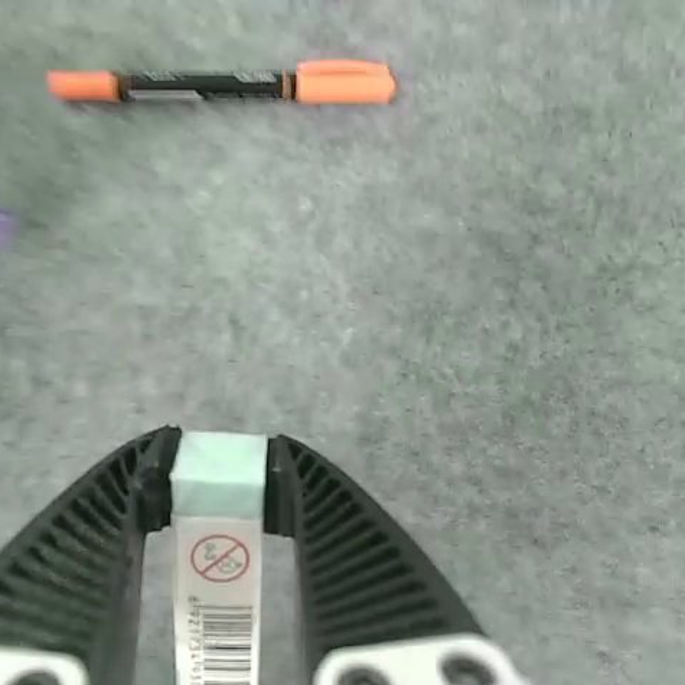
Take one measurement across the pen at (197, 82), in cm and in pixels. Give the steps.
True span ~ 14.1 cm
Edges: (48, 82), (394, 82)
Span in the image = 394 - 48 = 346 px
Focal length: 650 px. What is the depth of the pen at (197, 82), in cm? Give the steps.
Distance = focal length * true span / span in the image = 650 * 14.1 / 346 = 26.5 cm
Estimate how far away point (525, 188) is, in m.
0.287
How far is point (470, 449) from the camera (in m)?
0.286
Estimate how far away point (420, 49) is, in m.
0.282
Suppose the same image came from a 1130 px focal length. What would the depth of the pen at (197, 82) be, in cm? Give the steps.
Distance = focal length * true span / span in the image = 1130 * 14.1 / 346 = 46.0 cm
